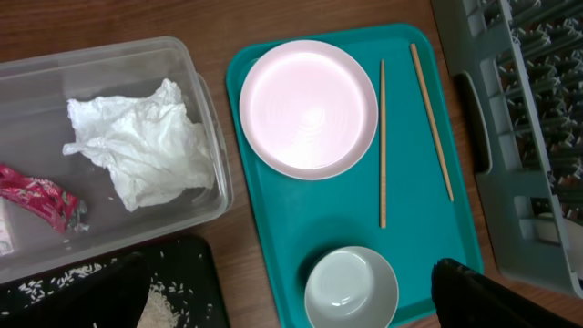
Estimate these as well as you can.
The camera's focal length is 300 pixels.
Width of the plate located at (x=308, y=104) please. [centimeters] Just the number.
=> 18.6
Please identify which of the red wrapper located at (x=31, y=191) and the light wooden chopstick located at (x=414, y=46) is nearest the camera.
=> red wrapper
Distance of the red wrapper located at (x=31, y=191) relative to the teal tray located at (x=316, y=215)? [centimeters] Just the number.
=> 33.4
